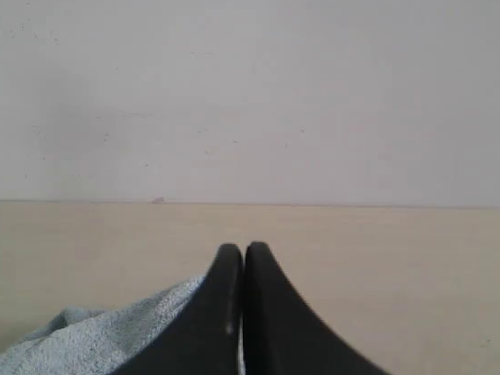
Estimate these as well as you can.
The horizontal and vertical correction to target the towel @ (95, 346) is 13.3cm left and 23.1cm down.
Depth-wise, along the approach, the towel @ (95, 346) lies in front of the fingers by 21.8cm.
